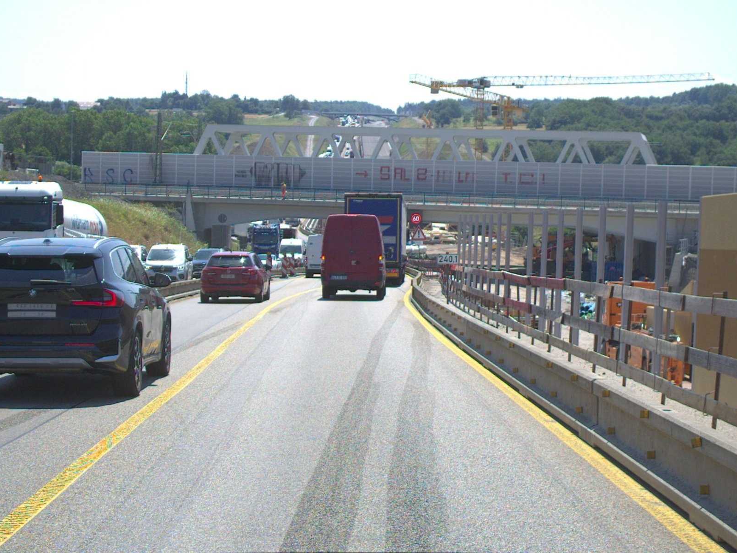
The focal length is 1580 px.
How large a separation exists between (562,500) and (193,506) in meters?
2.31

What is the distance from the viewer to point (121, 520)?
29.0ft

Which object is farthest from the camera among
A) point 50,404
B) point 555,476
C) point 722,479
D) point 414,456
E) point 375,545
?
point 50,404

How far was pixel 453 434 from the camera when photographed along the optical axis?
43.9ft

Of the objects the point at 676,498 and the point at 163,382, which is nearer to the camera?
the point at 676,498

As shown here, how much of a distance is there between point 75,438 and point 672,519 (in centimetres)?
534

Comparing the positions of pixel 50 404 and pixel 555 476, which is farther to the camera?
pixel 50 404

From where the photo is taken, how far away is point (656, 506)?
969 centimetres

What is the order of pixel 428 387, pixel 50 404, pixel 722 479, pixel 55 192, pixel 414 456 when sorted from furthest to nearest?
pixel 55 192 > pixel 428 387 > pixel 50 404 > pixel 414 456 > pixel 722 479

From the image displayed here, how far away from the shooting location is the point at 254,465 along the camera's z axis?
11.2 m

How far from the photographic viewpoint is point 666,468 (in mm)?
10236

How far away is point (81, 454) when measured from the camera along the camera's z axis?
11684 millimetres

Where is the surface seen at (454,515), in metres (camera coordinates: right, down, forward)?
(0.50, 1.39, 9.28)

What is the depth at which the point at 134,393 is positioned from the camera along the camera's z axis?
15222mm

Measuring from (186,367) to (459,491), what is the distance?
10612 mm

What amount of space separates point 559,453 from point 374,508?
3169 millimetres

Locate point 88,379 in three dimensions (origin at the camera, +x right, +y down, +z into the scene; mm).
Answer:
(-2703, 980, 15189)

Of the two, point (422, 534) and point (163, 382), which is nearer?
point (422, 534)

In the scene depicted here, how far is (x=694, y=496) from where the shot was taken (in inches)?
366

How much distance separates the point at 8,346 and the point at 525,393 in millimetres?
5812

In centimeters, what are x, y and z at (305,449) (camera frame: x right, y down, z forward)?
(-49, 133, 1225)

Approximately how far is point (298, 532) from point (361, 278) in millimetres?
39489

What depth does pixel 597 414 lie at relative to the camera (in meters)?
13.2
